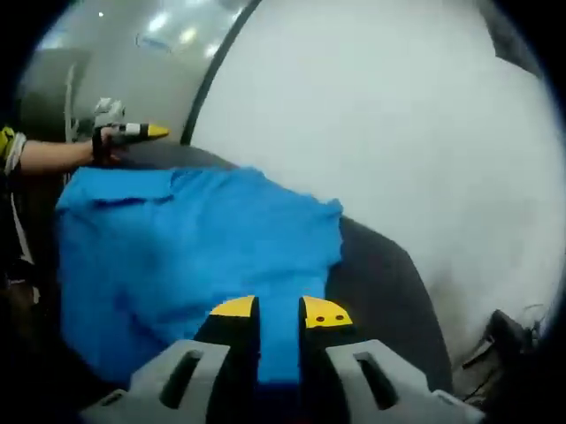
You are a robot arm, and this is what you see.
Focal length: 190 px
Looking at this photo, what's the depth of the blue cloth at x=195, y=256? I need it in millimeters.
171 mm, roughly.
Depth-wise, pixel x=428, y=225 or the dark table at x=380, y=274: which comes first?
The closer one is the dark table at x=380, y=274.
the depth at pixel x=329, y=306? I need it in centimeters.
About 9.2 cm from the camera.
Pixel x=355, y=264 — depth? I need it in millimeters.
301 mm from the camera.
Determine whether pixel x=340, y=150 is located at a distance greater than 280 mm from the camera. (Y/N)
Y
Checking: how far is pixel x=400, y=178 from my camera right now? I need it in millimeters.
Depth: 534 mm.
